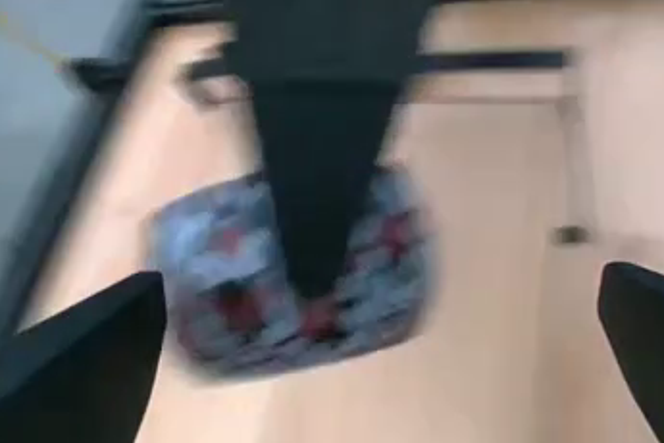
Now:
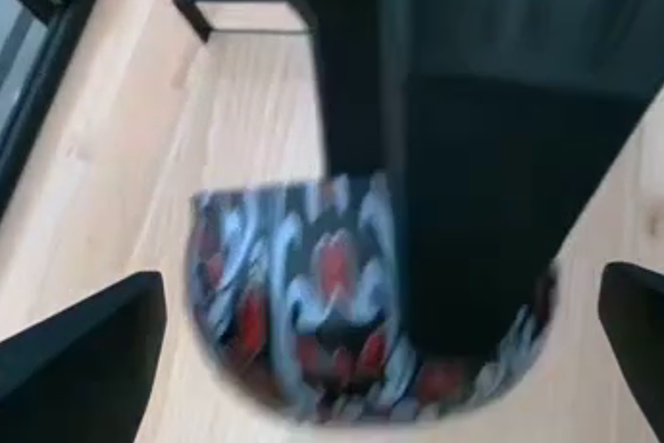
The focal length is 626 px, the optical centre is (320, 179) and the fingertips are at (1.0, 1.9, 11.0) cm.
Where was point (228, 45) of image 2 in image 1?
[225, 111]
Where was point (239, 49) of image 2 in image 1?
[233, 114]
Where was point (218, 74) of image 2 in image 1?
[221, 135]
